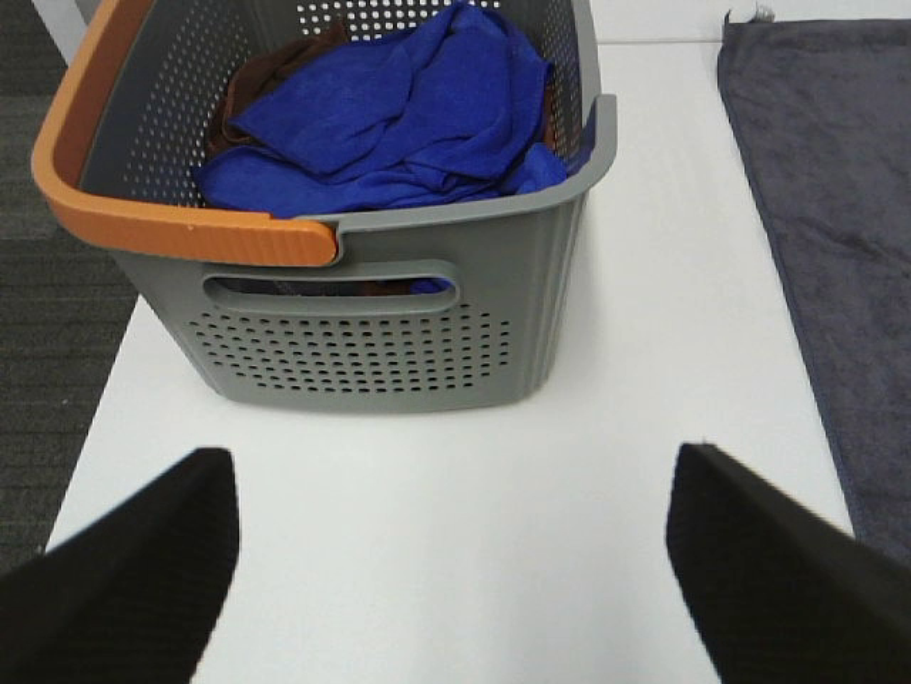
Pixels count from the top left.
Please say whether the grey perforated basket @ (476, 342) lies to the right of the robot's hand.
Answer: Yes.
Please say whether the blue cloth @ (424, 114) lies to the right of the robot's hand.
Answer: No.
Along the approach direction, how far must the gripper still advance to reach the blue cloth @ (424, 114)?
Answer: 430mm.
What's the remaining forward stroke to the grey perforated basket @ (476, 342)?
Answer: 241mm.
